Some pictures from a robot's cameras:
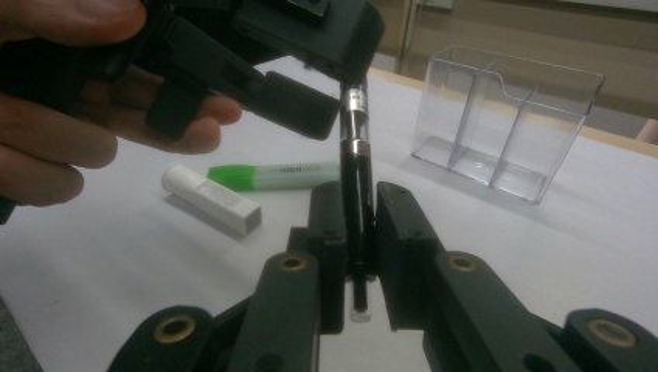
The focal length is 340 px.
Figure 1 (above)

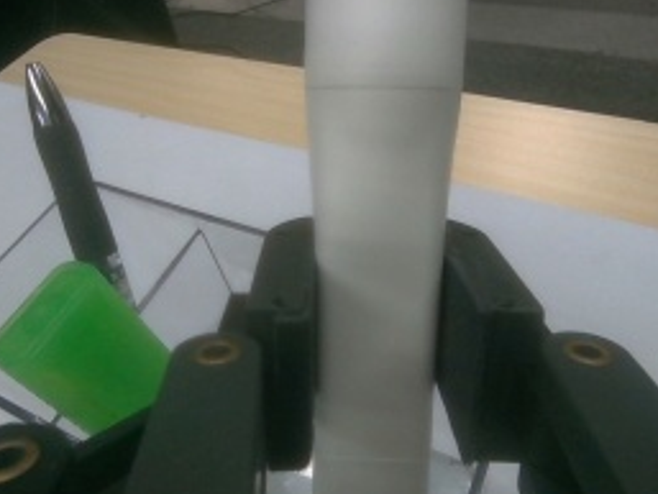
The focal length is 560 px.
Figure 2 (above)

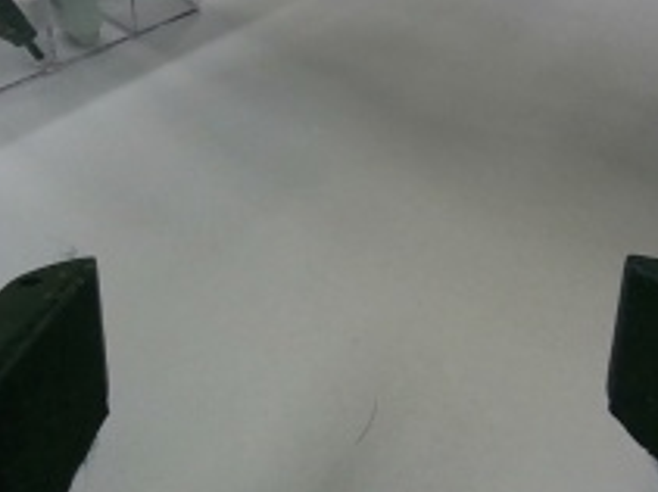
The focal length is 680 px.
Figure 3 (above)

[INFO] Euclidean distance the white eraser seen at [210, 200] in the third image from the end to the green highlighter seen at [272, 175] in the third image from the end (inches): 2.4
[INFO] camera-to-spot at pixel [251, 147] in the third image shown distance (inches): 10.1
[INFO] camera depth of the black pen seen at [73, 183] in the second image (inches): 5.8
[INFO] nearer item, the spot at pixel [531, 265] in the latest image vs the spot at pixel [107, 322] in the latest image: spot at pixel [107, 322] in the latest image
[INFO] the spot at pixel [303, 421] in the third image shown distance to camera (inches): 7.0
